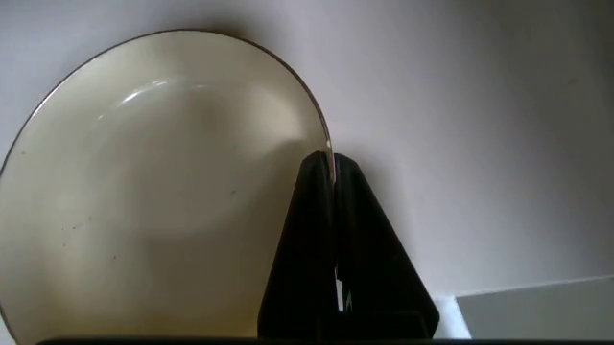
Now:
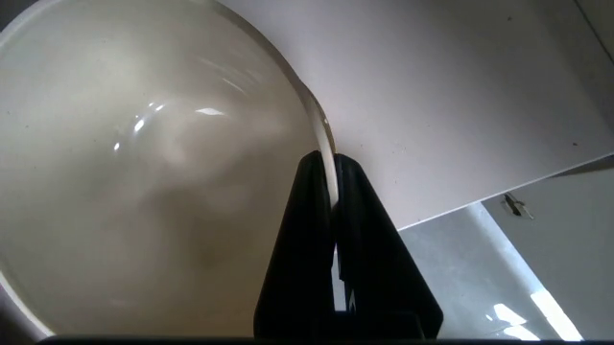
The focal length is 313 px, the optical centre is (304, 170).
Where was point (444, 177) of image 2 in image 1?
[455, 248]
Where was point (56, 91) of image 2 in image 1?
out of view
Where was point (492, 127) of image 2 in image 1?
[524, 201]
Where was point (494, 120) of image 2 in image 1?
[528, 192]
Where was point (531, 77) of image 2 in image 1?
[579, 152]
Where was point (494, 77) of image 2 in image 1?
[538, 140]
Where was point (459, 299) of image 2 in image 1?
out of view
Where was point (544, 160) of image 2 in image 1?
[577, 256]
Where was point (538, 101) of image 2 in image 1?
[583, 183]
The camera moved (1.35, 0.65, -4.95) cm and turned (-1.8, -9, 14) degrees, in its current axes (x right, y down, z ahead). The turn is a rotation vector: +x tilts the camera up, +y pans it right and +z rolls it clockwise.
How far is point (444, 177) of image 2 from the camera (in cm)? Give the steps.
Match in image 1: (455, 248)
Lens distortion: small
Corrected for the turn = (455, 248) rotated by (1.8, 9, -14) degrees = (535, 196)
Parallax in x = 535 - 444 = 91 px
Pixels from centre = 535 - 304 = 231 px
Depth = (focal length * move right - pixels from centre * move ahead) / parallax = (313 * 1.35 - 231 * (-4.95)) / 91 = (422.55 - (-1143.45)) / 91 = 1566 / 91 = 17.2 cm
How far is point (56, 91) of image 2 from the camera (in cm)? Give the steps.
Match in image 1: out of view, so can't triangulate
Estimated depth ≈ 13.5 cm
